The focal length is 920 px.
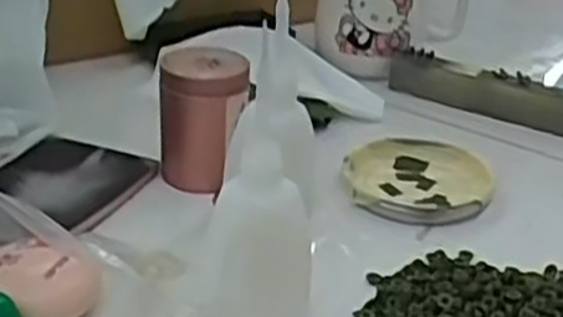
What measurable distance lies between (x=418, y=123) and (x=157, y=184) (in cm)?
16.9

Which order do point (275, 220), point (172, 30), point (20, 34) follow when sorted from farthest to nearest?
point (172, 30) → point (20, 34) → point (275, 220)

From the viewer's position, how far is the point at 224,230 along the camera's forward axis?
1.164 feet

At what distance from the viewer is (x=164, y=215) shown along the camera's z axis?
1.502 feet

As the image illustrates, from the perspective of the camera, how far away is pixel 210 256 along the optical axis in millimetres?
359

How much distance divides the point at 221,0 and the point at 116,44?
0.254ft

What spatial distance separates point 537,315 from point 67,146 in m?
0.271

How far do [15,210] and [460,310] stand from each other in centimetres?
18.3

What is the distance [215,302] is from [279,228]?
0.128 ft

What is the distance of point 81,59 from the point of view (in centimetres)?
65.5

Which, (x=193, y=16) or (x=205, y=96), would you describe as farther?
(x=193, y=16)

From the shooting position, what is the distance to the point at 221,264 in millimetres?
359

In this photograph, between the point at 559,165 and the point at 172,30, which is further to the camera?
the point at 172,30

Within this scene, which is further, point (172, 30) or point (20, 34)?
point (172, 30)

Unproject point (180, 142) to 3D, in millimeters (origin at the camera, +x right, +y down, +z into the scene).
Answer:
(-51, -8, 475)

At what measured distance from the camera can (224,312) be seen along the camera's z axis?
363mm

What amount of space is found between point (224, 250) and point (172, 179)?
13.9 centimetres

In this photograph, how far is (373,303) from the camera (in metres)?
0.394

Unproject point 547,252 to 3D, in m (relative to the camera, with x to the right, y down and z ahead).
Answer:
(0.147, 0.052, 0.497)

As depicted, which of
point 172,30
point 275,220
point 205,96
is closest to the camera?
point 275,220

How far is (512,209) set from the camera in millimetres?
484

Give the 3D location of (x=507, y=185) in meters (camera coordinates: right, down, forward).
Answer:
(0.124, 0.015, 0.497)

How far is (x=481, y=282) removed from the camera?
1.276ft
